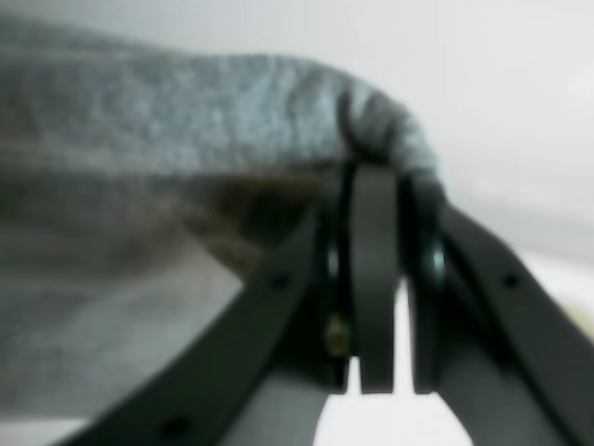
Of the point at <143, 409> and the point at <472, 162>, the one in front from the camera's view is the point at <143, 409>.
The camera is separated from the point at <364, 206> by 99 millimetres.
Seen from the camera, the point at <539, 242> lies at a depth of 648 millimetres.
